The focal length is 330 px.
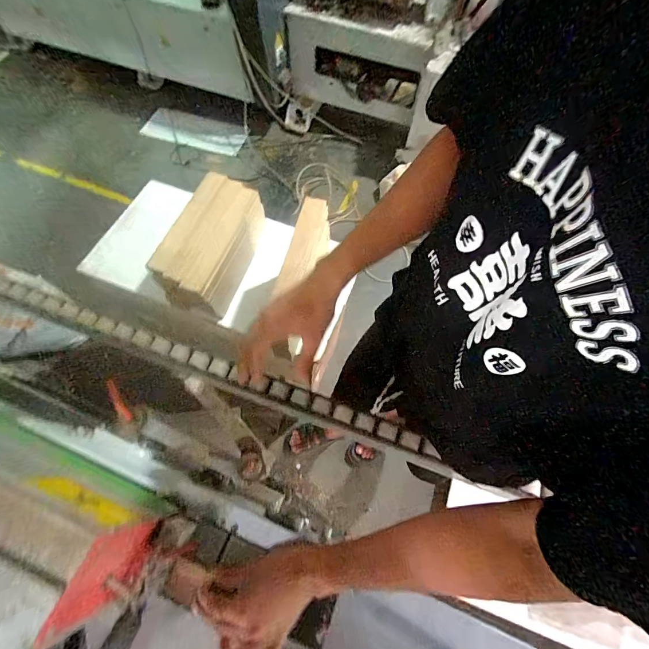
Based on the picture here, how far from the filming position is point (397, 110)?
2024 millimetres

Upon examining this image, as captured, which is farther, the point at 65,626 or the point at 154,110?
the point at 154,110

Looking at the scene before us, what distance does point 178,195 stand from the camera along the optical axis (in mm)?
1054

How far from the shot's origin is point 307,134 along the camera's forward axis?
2.210 m

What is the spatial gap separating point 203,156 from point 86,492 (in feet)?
7.276

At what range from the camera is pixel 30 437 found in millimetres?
540

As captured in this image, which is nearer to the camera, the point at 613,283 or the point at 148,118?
the point at 613,283

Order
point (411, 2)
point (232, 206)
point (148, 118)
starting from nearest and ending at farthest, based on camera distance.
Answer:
point (232, 206)
point (411, 2)
point (148, 118)

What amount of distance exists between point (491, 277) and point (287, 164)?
206.6 centimetres

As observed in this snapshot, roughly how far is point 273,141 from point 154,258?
69.10 inches

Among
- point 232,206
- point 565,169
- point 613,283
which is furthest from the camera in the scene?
point 232,206

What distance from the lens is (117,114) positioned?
7.186 ft

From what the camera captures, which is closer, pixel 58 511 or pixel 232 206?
pixel 58 511

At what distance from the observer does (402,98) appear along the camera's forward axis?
2045 mm

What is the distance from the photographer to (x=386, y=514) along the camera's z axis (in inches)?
51.20

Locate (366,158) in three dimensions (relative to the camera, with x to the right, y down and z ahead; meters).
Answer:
(0.256, -1.017, 2.043)

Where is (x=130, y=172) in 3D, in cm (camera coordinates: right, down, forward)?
(-114.1, -89.3, 196.3)

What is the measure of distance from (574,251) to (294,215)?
181.4 cm

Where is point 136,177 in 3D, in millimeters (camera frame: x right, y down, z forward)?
(-1133, -886, 2009)

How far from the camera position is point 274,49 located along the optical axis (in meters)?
1.757

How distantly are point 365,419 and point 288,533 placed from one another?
21.7 centimetres

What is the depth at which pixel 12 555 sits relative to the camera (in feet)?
0.965

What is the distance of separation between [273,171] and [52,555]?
84.12 inches
